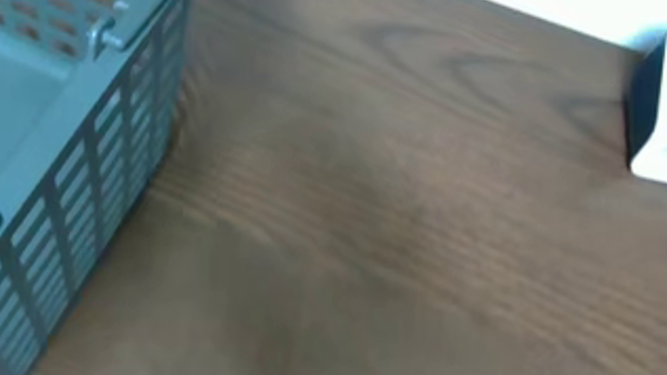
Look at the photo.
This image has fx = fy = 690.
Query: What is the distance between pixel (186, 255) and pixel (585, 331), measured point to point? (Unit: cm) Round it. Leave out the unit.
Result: 33
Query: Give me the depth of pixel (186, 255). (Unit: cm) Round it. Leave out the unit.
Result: 54
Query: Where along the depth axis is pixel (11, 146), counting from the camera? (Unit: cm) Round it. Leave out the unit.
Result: 53
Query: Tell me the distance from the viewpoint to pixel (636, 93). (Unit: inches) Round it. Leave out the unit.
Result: 27
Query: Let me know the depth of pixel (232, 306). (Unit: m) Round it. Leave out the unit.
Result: 0.52
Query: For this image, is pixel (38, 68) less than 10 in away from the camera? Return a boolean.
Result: False
